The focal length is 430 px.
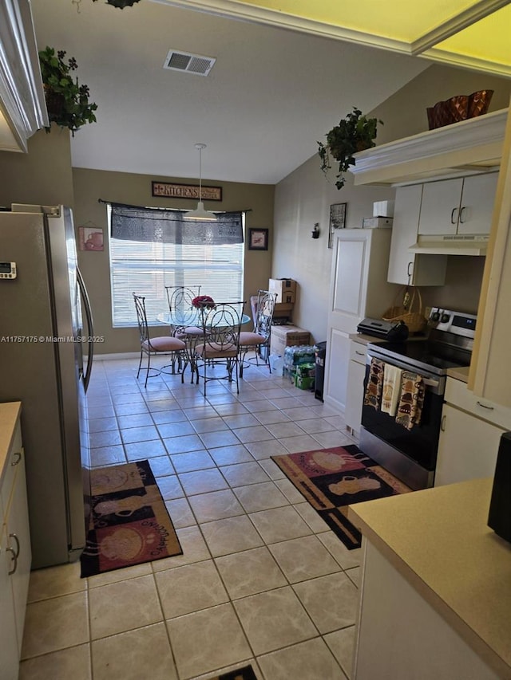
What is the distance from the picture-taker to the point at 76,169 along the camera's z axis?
5.38 m

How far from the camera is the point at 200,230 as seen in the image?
6211 millimetres

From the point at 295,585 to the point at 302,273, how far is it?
4258 millimetres

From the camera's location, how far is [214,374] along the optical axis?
5.50m

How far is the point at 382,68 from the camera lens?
138 inches

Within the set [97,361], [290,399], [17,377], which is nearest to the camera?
[17,377]

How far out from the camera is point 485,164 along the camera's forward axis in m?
2.60

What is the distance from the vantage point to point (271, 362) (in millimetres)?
6066

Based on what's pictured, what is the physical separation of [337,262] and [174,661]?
3.31 m

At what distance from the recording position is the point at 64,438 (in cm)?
213

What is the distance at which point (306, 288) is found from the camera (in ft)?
18.8

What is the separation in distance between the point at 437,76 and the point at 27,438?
3.85 metres

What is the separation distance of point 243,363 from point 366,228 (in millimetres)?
2906

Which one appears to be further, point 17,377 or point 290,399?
point 290,399

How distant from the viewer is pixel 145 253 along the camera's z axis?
5996 mm

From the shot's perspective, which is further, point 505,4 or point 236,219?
point 236,219

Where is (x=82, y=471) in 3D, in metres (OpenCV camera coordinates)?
(-0.90, 0.69, 2.26)

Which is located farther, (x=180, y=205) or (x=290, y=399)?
(x=180, y=205)

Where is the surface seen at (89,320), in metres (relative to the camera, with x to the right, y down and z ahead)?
(-0.91, -0.10, 2.38)

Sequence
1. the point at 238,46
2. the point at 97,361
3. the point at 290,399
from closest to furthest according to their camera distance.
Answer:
1. the point at 238,46
2. the point at 290,399
3. the point at 97,361

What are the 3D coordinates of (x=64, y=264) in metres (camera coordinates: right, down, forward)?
(-0.87, -0.34, 1.97)

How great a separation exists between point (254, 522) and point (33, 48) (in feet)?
8.10

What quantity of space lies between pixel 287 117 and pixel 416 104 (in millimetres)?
1224
